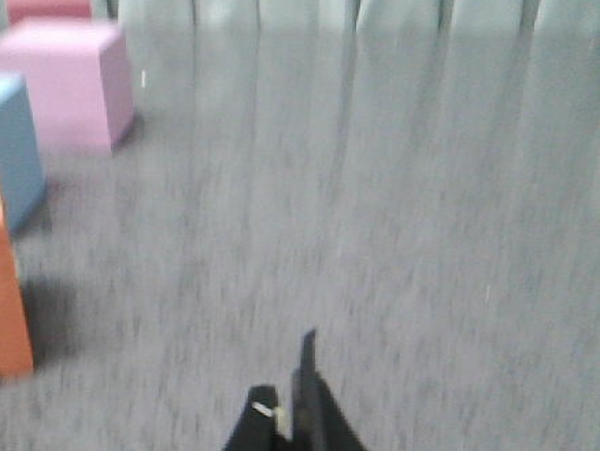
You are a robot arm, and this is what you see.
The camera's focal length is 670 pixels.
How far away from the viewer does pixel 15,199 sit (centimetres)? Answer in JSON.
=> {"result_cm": 32.8}
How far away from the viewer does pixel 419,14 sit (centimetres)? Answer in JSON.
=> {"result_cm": 73.5}
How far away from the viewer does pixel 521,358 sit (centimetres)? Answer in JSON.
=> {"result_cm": 25.1}
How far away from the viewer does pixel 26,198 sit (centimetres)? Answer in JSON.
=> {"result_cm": 34.0}
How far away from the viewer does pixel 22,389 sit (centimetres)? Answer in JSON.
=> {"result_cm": 22.7}
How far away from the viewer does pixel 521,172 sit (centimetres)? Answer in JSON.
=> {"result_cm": 40.9}
